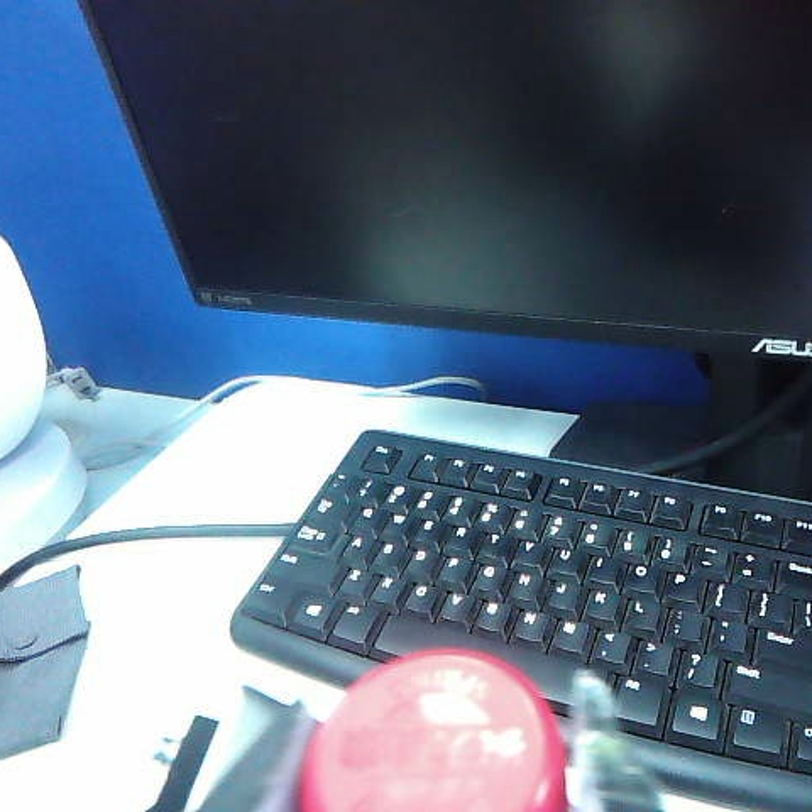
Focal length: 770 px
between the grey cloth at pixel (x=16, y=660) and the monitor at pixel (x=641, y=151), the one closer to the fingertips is the monitor.
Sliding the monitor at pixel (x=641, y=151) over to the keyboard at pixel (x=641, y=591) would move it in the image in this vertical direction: down.
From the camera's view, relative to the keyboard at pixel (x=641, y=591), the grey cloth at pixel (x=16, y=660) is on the left.
